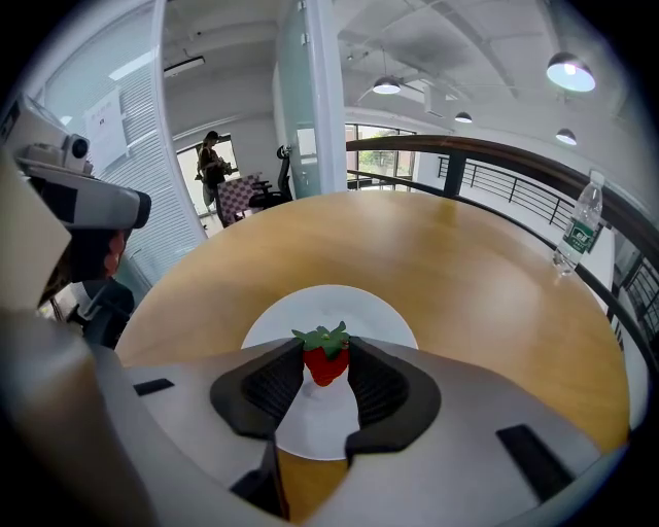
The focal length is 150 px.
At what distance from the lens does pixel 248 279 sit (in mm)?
213

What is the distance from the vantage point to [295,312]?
155mm

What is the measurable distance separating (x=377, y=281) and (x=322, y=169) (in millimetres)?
982

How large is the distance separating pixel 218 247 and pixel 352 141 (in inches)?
45.36

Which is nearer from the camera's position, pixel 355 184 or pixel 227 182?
pixel 227 182

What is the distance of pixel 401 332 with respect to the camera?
0.420 ft

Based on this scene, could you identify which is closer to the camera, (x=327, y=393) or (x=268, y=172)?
(x=327, y=393)

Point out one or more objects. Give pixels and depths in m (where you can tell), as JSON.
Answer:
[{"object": "strawberry", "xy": [325, 363], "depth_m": 0.098}, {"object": "plate", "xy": [335, 306], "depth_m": 0.159}, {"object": "glass wall", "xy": [124, 134]}]

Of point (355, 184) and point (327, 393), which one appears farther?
point (355, 184)

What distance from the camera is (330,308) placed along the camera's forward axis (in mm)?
157

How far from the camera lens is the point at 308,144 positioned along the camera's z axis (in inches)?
38.79

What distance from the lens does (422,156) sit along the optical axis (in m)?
4.488

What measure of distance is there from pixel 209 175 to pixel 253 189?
2.479 ft

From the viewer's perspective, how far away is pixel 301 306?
0.527 feet

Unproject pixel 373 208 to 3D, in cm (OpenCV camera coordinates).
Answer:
(11.9, -13.8, 40.3)

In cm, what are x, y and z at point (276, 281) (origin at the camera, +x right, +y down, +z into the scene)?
(-7.3, 3.1, 20.5)

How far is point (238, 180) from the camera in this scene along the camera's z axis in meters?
1.965

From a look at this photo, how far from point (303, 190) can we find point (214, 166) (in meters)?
1.664
